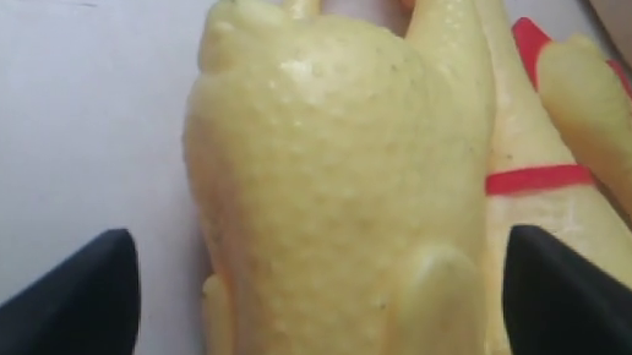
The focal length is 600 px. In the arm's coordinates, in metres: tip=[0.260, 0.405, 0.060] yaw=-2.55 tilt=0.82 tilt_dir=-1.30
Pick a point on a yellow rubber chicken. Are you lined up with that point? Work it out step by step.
Yellow rubber chicken: pixel (337, 140)
Going straight down, the gripper lands at: (316, 270)
Offset right in the image ≈ 0.002 m
Offset up in the image ≈ 0.026 m
Image right, in the arm's axes = (cos(yaw), sin(yaw)) = (cos(-2.55), sin(-2.55)) = (-0.830, -0.558)
Image up, in the arm's axes = (-sin(yaw), cos(yaw)) = (0.558, -0.830)
Move = offset right × image right + offset up × image up = 0.002 × (-0.830, -0.558) + 0.026 × (0.558, -0.830) = (0.013, -0.023) m
Goal = tip + move = (0.260, 0.405) + (0.013, -0.023) = (0.273, 0.382) m
Length of the move = √(0.013² + (-0.023)²) = 0.026 m
Lined up (within 0.02 m)? 0.026 ≥ 0.02, so no
